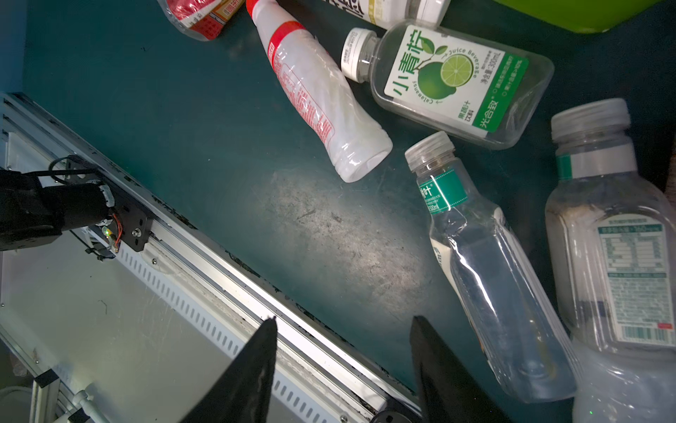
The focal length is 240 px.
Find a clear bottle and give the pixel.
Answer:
(486, 278)

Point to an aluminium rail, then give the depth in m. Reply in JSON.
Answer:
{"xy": [220, 264], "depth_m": 0.342}

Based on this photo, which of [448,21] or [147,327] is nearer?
[448,21]

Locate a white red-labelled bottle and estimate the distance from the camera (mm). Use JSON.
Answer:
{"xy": [314, 95], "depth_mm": 207}

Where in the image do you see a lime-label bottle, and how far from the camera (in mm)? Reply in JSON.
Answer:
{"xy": [456, 81], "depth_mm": 183}

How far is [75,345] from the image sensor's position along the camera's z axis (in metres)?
0.49

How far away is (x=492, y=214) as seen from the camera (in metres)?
0.19

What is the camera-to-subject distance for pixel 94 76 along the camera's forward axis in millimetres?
374

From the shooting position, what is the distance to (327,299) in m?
0.29

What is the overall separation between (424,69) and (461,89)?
32 millimetres

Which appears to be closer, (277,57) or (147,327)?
(277,57)

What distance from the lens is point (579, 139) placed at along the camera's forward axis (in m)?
0.17

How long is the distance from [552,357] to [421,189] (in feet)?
0.48

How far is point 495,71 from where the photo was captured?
0.17 metres

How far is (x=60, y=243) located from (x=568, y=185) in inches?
30.52

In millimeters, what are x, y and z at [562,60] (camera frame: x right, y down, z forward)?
(184, -104, 195)

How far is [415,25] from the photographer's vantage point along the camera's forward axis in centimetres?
18.6

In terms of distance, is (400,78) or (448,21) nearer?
(400,78)

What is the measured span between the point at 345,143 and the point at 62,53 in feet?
1.76

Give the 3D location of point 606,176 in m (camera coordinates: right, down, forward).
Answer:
(0.188, -0.012, 0.167)

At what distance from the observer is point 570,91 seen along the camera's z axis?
196 millimetres
